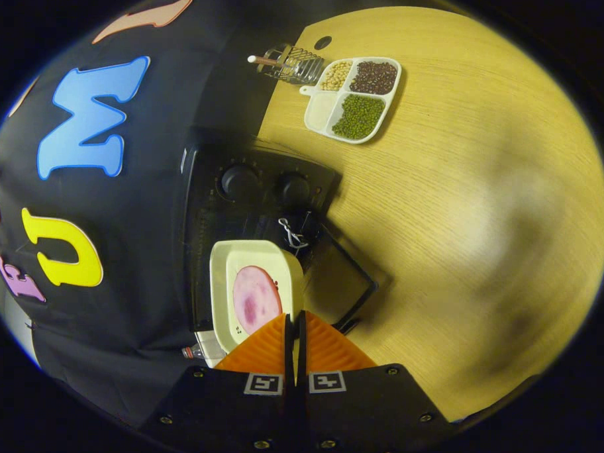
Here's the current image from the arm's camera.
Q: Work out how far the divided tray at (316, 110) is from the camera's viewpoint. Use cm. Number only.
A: 28.5
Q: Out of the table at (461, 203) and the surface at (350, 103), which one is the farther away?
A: surface at (350, 103)
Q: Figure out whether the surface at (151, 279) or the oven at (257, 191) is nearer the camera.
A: oven at (257, 191)
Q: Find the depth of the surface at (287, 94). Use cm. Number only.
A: 37.2
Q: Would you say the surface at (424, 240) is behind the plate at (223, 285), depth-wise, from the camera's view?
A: no
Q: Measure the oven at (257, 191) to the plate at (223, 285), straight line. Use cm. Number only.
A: 13.5
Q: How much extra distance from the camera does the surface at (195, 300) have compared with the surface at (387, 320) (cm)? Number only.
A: 4.9
